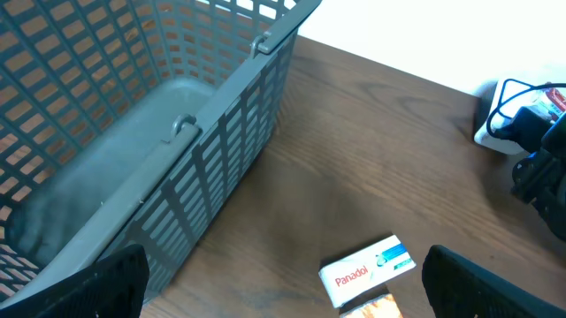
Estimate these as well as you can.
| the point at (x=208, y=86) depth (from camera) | 20.7 in. |
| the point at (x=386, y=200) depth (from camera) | 18.8 in. |
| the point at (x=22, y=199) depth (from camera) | 14.9 in. |
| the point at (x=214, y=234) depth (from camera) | 16.7 in. |
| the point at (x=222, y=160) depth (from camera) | 11.4 in. |
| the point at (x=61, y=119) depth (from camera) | 15.2 in. |
